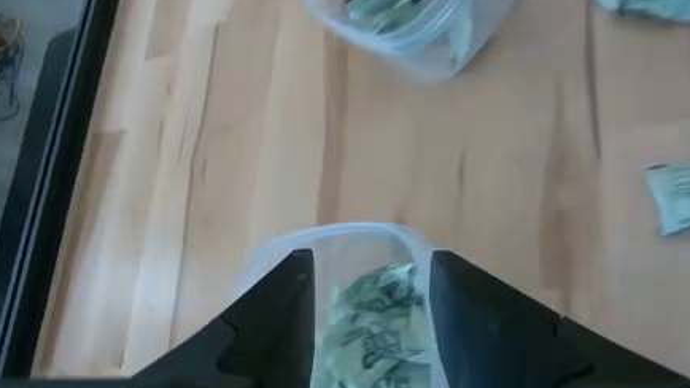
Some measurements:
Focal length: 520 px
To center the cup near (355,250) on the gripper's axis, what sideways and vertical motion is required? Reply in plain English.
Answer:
The sideways and vertical offset from the gripper's axis to the cup near (355,250) is 0.3 cm right and 5.9 cm down.
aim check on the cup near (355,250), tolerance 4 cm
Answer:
No
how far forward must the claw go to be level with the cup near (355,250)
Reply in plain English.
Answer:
Measured along the approach axis, the fingertips are short of the cup near (355,250) by 12.4 cm.
